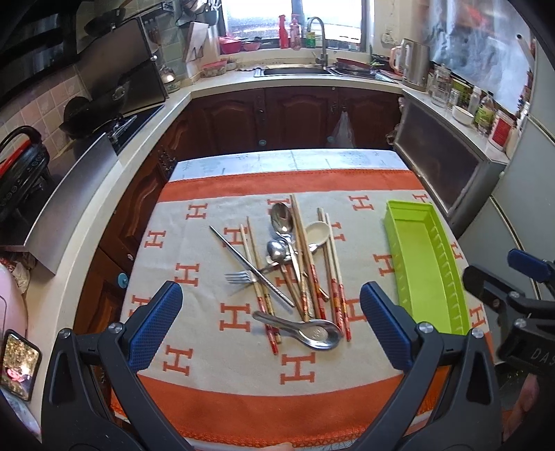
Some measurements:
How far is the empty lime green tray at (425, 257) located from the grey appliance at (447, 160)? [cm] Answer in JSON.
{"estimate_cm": 61.0}
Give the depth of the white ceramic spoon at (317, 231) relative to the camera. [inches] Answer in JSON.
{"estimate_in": 14.3}
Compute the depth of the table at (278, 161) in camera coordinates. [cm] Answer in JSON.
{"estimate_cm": 53.9}
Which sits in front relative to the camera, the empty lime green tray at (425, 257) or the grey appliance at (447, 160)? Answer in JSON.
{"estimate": "empty lime green tray"}
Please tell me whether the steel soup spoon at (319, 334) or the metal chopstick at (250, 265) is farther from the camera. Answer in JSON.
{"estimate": "metal chopstick"}
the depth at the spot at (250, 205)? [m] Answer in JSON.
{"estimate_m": 0.435}
